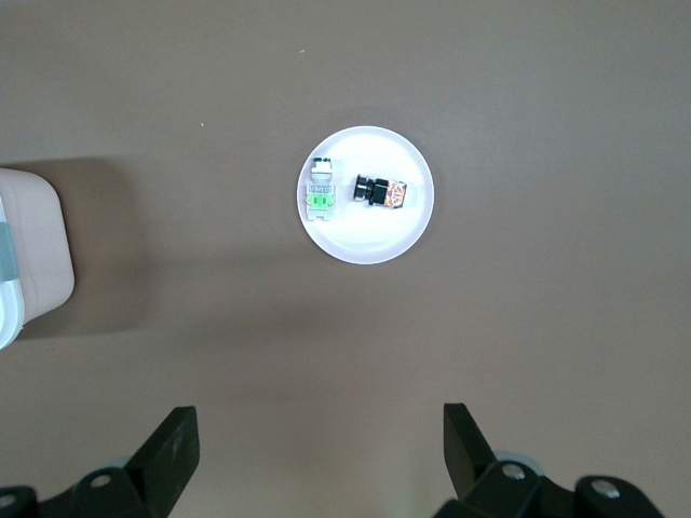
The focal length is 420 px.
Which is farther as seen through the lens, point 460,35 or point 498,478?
point 460,35

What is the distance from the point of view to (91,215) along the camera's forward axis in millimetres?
598

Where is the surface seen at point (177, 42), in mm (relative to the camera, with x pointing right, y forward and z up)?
(-229, 557, 294)

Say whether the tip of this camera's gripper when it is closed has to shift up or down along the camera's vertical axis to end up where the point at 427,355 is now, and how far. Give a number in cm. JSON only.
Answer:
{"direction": "down", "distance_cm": 8.1}

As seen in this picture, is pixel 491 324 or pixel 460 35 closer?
pixel 460 35

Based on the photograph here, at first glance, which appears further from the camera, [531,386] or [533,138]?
[531,386]

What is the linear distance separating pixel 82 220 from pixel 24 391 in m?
0.29

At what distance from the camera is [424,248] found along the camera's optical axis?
1.945ft

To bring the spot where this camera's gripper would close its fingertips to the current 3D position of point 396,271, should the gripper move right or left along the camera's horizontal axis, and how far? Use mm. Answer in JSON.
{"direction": "right", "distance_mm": 80}

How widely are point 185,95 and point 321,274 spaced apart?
309 mm

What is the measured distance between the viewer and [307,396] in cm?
63.3

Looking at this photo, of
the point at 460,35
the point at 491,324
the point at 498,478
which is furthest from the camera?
the point at 491,324

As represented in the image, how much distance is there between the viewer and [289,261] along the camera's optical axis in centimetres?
60.1

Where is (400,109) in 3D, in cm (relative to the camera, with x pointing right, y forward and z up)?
(7.0, 56.4, 20.5)

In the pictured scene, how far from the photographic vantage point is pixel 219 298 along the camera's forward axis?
61.3 centimetres

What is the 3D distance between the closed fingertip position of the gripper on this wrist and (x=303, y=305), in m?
0.45

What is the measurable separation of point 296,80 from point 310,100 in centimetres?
3.3

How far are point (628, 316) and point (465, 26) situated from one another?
0.47 meters

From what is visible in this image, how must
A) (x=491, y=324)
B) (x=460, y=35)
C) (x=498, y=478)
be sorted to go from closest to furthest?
(x=498, y=478)
(x=460, y=35)
(x=491, y=324)

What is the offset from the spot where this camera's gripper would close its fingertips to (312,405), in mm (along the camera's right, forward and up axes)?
(-43, 472, -161)

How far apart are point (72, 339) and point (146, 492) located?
2.076 ft

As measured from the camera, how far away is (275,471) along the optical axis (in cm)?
65.5

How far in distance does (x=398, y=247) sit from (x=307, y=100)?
0.24m

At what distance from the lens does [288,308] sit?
0.61 m

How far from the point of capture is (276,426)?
2.109 ft

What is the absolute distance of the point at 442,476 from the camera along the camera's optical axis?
649 mm

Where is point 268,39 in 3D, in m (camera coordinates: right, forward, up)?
(-0.106, 0.553, 0.295)
